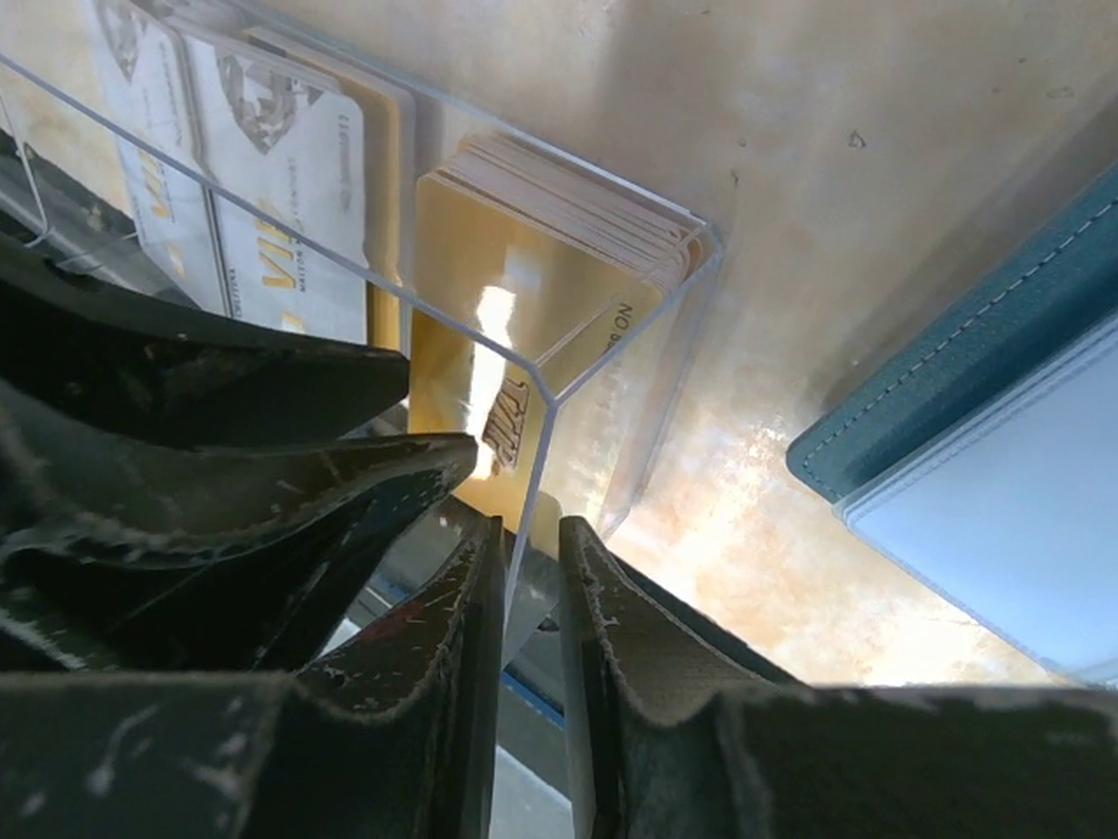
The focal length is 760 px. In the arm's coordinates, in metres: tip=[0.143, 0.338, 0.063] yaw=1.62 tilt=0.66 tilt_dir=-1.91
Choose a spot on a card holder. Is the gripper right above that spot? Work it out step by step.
Card holder: at (1069, 401)
Going straight down, the gripper lands at: (617, 449)
Gap right in the image ≈ 0.074 m
Gap up in the image ≈ 0.044 m
Image right, in the arm's axes = (cos(yaw), sin(yaw)) = (cos(1.62), sin(1.62)) = (-0.049, 0.999)
Image up, in the arm's axes = (-sin(yaw), cos(yaw)) = (-0.999, -0.049)
Move = gap right × image right + gap up × image up = 0.074 × (-0.049, 0.999) + 0.044 × (-0.999, -0.049) = (-0.048, 0.072) m
Goal = tip + move = (0.143, 0.338) + (-0.048, 0.072) = (0.095, 0.410) m
Length of the move = √((-0.048)² + 0.072²) = 0.087 m
Lined up (within 0.02 m)? 0.087 ≥ 0.02, so no
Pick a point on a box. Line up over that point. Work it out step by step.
Box: at (619, 378)
Going straight down, the gripper lands at: (617, 449)
Gap right in the image ≈ 0.001 m
Gap up in the image ≈ 0.021 m
Image right, in the arm's axes = (cos(yaw), sin(yaw)) = (cos(1.62), sin(1.62)) = (-0.049, 0.999)
Image up, in the arm's axes = (-sin(yaw), cos(yaw)) = (-0.999, -0.049)
Move = gap right × image right + gap up × image up = 0.001 × (-0.049, 0.999) + 0.021 × (-0.999, -0.049) = (-0.021, 0.000) m
Goal = tip + move = (0.143, 0.338) + (-0.021, 0.000) = (0.122, 0.338) m
Length of the move = √((-0.021)² + 0.000²) = 0.021 m
Already lined up (within 0.02 m)? 0.021 ≥ 0.02, so no
